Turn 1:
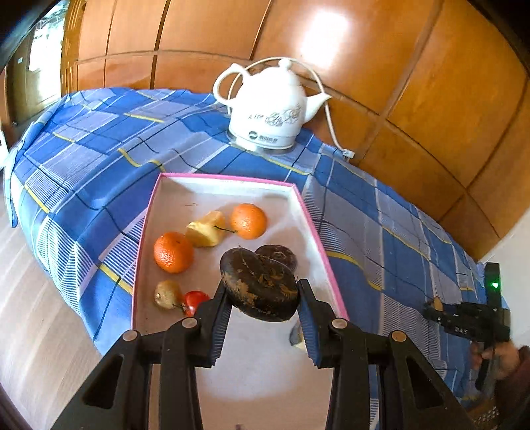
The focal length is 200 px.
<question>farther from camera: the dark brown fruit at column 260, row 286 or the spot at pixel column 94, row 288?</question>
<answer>The spot at pixel column 94, row 288</answer>
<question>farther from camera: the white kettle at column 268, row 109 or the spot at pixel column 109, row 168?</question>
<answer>The white kettle at column 268, row 109</answer>
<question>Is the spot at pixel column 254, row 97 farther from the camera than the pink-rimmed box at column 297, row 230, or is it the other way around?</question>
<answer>The spot at pixel column 254, row 97</answer>
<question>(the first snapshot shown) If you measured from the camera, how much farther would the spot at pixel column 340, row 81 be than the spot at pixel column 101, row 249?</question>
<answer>21.8 cm</answer>
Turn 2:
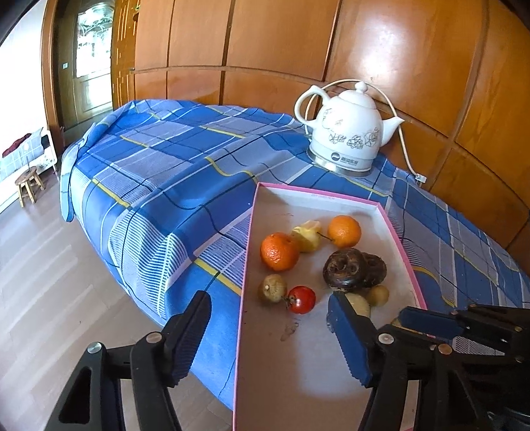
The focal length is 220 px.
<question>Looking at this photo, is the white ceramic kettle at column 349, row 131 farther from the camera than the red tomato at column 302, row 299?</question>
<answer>Yes</answer>
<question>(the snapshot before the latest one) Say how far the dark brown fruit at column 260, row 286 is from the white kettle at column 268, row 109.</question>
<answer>33.0 cm</answer>
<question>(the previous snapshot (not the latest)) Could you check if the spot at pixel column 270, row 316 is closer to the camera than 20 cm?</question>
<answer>Yes</answer>
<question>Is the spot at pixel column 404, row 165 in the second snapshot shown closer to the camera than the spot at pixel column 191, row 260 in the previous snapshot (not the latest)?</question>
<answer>No</answer>
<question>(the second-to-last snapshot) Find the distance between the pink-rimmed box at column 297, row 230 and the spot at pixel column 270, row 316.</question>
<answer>18.0 cm</answer>
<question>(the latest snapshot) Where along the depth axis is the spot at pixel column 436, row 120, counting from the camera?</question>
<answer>39.6 cm</answer>
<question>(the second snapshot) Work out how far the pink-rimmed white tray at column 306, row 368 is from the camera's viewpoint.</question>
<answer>14.5 cm</answer>
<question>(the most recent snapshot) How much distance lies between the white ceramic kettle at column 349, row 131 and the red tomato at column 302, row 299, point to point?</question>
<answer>33.2 cm</answer>
